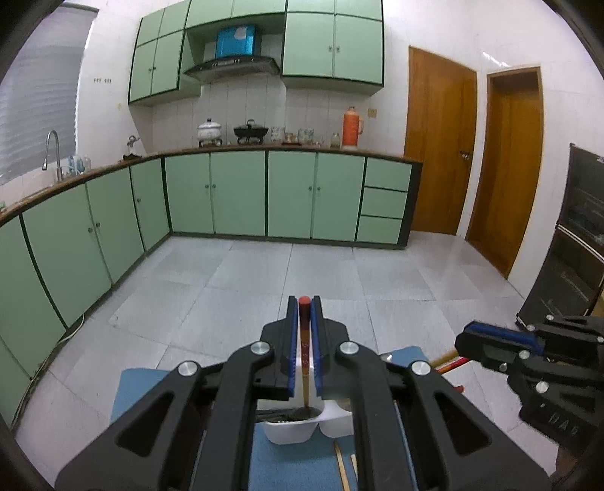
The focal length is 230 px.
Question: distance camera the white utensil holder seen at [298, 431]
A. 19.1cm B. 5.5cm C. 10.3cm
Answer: A. 19.1cm

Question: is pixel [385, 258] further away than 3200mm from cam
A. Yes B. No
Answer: B. No

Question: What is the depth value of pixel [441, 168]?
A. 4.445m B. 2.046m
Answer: B. 2.046m

